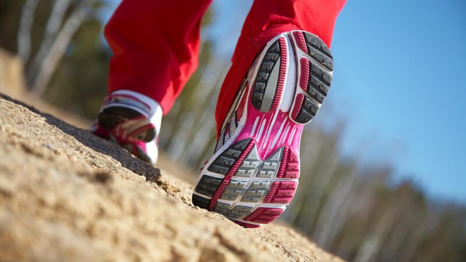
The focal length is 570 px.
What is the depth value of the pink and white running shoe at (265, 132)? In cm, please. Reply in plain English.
The z-distance from the camera to the pink and white running shoe at (265, 132) is 66.4 centimetres.

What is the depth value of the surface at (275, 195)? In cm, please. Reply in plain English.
The z-distance from the camera to the surface at (275, 195) is 66.1 centimetres.

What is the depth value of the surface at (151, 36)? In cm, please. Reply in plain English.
The z-distance from the camera to the surface at (151, 36) is 86.1 centimetres.

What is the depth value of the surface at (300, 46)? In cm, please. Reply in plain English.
The z-distance from the camera to the surface at (300, 46) is 66.0 centimetres.

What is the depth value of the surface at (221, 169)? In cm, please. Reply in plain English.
The z-distance from the camera to the surface at (221, 169) is 64.0 centimetres.

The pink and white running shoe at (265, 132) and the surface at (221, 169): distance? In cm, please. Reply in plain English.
distance from the pink and white running shoe at (265, 132) to the surface at (221, 169) is roughly 7.1 centimetres

